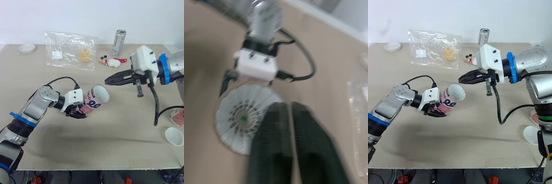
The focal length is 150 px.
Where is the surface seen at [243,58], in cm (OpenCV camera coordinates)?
(-3.8, -4.0, 17.5)

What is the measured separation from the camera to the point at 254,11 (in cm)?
20.6

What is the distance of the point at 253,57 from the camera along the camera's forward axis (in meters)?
0.19

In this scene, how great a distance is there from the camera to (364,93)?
46.6cm

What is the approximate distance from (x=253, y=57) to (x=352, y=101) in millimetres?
387

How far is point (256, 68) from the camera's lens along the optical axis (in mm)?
176

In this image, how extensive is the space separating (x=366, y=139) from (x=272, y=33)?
36.6 cm

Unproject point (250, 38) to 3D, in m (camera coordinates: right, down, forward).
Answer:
(-0.037, -0.078, 0.216)

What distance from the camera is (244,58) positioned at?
0.579 ft

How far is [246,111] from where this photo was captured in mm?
152

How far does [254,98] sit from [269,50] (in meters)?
0.10

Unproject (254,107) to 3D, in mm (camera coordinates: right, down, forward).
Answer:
(-22, 15, 153)

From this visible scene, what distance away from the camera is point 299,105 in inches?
3.36

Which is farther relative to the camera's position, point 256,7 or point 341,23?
point 341,23

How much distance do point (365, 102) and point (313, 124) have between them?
45.3cm

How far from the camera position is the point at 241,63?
0.17m

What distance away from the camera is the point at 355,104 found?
1.493 ft

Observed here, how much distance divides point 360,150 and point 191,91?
0.41 meters

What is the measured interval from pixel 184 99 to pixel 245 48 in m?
0.14
